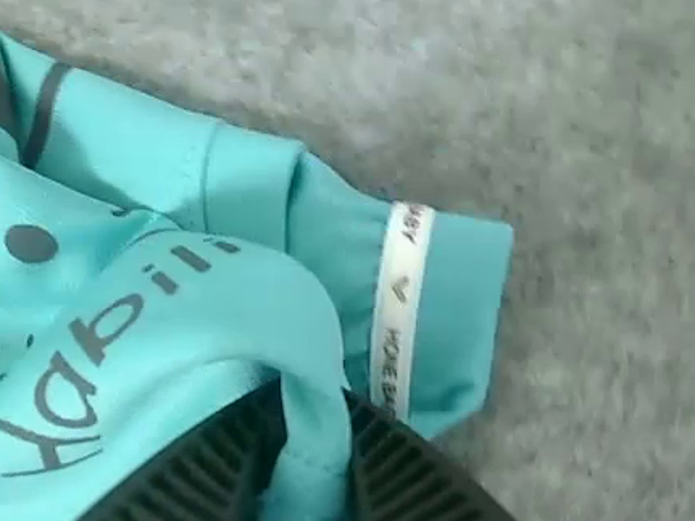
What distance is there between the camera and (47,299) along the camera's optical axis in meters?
0.158

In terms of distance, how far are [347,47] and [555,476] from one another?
12.6 centimetres

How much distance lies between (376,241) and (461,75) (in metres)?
0.053

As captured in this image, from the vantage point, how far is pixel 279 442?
118 mm

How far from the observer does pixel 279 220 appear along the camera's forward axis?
161mm

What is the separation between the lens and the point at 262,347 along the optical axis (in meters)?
0.120

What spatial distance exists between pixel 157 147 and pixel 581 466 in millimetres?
137

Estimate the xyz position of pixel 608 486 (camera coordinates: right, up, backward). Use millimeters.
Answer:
(71, -62, -196)

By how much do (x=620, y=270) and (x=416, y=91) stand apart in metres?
0.071

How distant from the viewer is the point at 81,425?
0.455ft

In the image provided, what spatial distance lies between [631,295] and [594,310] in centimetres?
1.1

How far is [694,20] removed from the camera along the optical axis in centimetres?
18.7

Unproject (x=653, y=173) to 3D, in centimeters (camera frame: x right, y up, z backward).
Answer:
(8.0, 2.3, -19.0)

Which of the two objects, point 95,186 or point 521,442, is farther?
point 521,442

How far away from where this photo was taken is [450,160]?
18.7cm

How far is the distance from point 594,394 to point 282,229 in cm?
9.7

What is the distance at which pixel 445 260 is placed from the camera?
163 millimetres

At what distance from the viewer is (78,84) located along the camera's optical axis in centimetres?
17.2

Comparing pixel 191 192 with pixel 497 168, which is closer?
pixel 191 192

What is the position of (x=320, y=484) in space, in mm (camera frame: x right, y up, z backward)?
(-4, -36, -115)

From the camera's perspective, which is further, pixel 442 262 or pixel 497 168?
pixel 497 168
